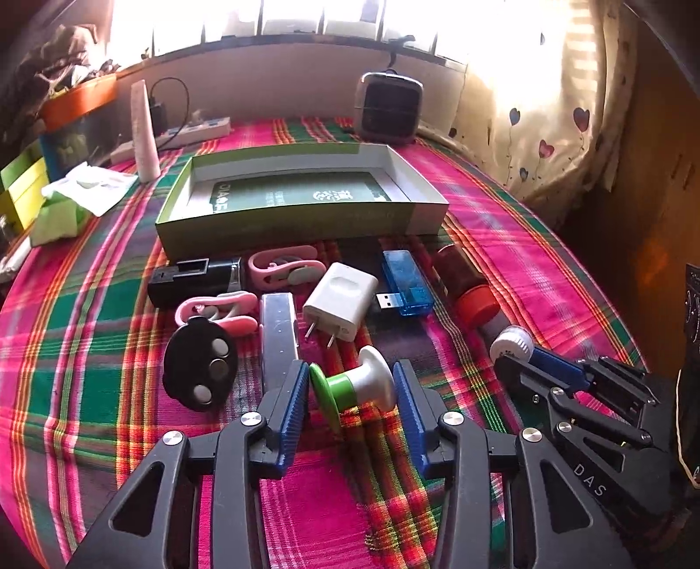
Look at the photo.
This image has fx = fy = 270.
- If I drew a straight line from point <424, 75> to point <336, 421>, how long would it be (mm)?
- Around 736 millimeters
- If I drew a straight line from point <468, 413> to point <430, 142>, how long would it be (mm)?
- Around 556 millimeters
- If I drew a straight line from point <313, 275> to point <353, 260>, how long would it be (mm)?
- Around 42 millimeters
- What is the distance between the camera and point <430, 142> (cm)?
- Around 49.9 centimeters
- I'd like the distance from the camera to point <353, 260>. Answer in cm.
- Around 20.4 centimeters
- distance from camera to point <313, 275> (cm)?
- Around 17.4 centimeters
